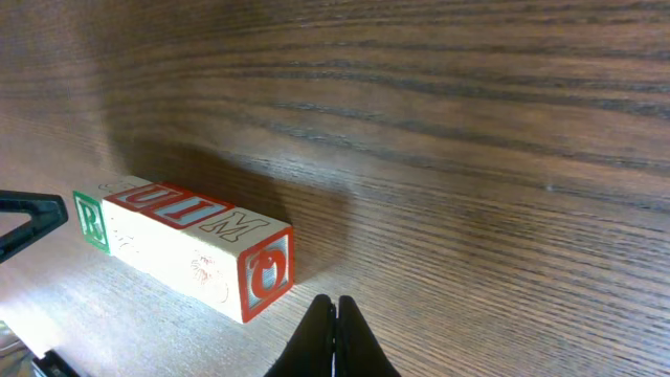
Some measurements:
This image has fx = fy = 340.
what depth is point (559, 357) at around 9.3 centimetres
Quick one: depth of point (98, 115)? around 20.2 centimetres
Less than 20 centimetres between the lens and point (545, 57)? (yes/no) yes
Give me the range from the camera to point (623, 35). around 7.0 centimetres
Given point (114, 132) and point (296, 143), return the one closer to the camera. point (296, 143)
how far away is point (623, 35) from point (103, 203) around 19.3 centimetres
